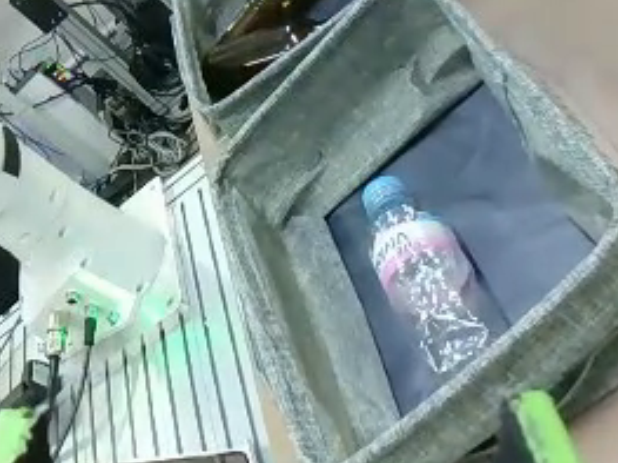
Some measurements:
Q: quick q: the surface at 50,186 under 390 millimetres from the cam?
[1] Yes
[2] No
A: 2
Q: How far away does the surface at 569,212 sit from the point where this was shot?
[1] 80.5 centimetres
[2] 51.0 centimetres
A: 2
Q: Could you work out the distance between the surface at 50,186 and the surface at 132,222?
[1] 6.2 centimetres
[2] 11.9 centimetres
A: 2
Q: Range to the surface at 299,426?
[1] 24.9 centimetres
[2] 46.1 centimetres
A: 2
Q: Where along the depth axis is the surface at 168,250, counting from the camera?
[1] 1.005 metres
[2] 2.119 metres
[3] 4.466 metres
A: 1
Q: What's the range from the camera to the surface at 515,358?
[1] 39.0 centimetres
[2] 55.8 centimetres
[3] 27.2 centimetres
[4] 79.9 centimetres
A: 1
